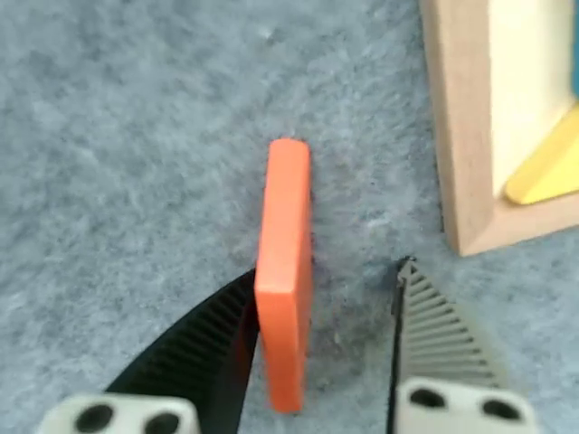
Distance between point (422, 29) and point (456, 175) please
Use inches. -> 1.3
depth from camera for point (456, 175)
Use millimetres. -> 95
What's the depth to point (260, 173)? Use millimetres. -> 99
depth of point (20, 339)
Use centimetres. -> 11.9
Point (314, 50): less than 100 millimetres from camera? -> yep
